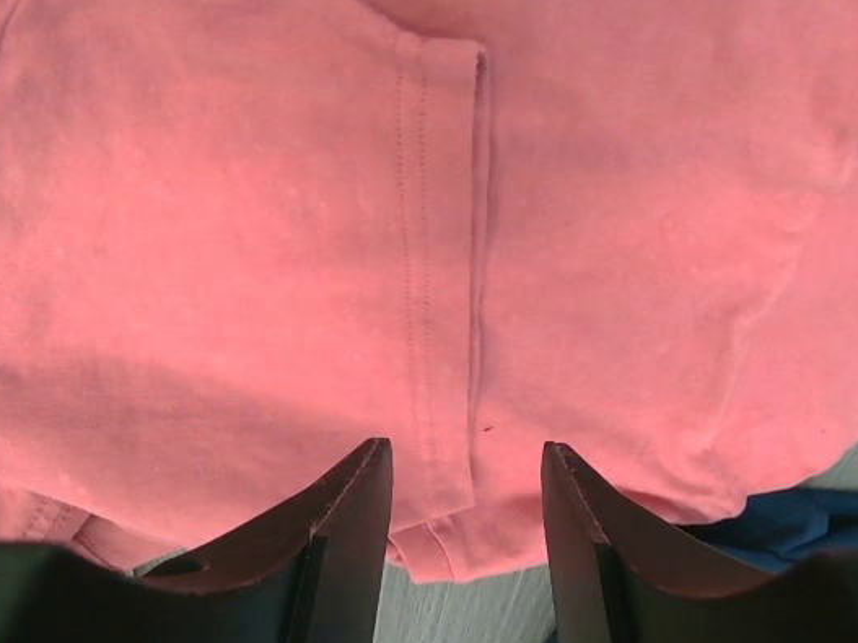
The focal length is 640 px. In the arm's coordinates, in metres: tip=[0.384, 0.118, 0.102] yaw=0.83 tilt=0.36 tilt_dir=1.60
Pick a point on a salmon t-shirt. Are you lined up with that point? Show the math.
Salmon t-shirt: at (666, 230)
Going straight down, the gripper lands at: (404, 291)
Error right in the image: about 0.093 m
Error up in the image: about 0.014 m
Image right, in the arm's axes = (cos(yaw), sin(yaw)) = (cos(0.83), sin(0.83)) = (0.675, 0.738)
Image up, in the arm's axes = (-sin(yaw), cos(yaw)) = (-0.738, 0.675)
Move = error right * image right + error up * image up = 0.093 * (0.675, 0.738) + 0.014 * (-0.738, 0.675) = (0.052, 0.078) m
Target = tip + move = (0.384, 0.118) + (0.052, 0.078) = (0.436, 0.196) m
Length of the move = sqrt(0.052^2 + 0.078^2) = 0.094 m
Lined up (within 0.02 m)? 0.094 >= 0.02, so no
